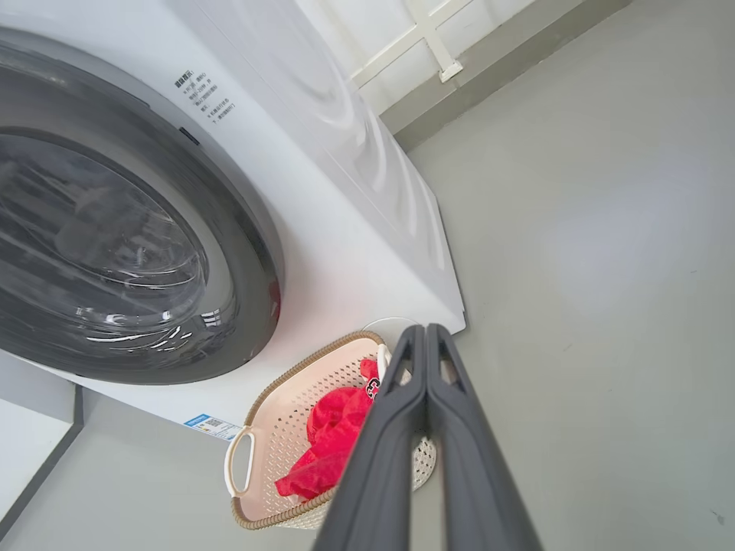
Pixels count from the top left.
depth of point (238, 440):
57.2 cm
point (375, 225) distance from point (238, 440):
38.3 cm
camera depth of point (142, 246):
49.9 cm
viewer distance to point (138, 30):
31.6 cm
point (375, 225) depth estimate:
44.3 cm
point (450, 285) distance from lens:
57.3 cm
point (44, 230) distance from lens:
48.4 cm
